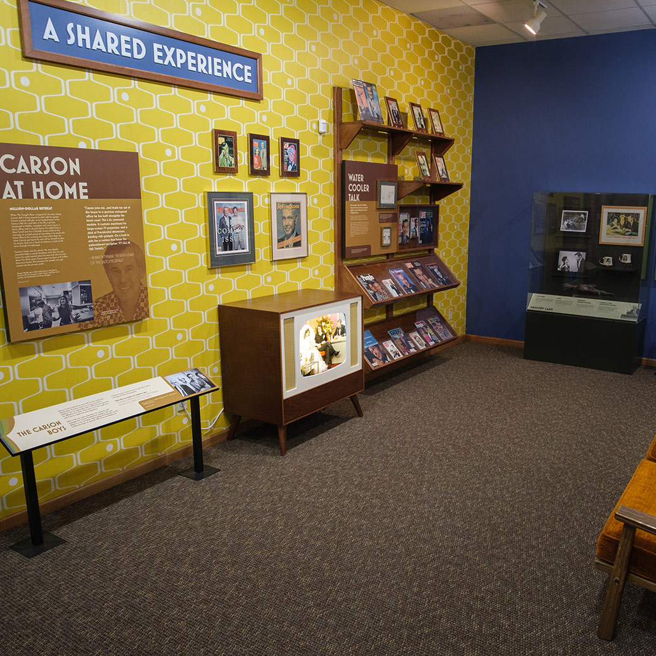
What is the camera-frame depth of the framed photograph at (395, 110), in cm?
534.4
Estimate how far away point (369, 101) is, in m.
5.000
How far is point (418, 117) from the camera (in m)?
5.668
